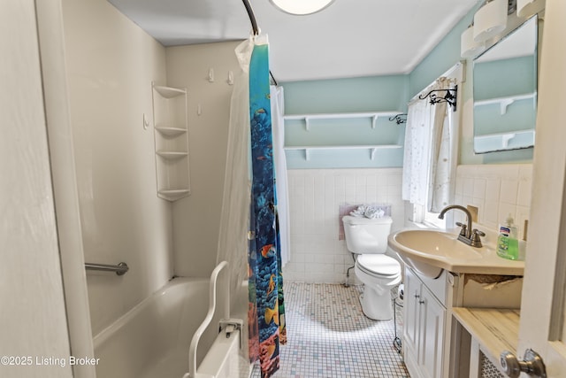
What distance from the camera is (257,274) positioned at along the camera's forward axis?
1406mm

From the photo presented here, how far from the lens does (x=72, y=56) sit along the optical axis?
119 centimetres

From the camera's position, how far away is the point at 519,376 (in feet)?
1.83

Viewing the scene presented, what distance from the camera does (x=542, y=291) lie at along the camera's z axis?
1.59 feet

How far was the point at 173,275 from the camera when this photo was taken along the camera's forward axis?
79.3 inches

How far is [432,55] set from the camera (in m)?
2.02

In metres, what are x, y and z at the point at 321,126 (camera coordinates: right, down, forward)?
(0.43, -0.71, 2.75)

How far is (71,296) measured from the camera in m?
0.32

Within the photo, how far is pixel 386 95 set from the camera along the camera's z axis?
2.60 meters

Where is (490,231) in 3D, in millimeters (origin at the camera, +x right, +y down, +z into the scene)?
(1154, 236, 1355)

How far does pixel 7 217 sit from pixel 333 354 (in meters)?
2.08

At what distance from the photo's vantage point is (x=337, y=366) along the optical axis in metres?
1.71

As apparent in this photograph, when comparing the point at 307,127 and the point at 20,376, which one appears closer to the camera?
the point at 20,376

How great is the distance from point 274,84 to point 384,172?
1.47m

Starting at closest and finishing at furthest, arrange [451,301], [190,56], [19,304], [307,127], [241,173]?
[19,304], [451,301], [241,173], [190,56], [307,127]

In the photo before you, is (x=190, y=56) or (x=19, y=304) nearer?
(x=19, y=304)

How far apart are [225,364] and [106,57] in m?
1.76

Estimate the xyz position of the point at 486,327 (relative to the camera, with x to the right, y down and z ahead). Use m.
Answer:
(0.79, 0.53, 0.94)

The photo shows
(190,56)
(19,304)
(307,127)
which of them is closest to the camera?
(19,304)

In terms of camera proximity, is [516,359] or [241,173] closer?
[516,359]

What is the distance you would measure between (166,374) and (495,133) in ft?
8.04

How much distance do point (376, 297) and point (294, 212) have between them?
1184 mm

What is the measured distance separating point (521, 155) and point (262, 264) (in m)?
1.44
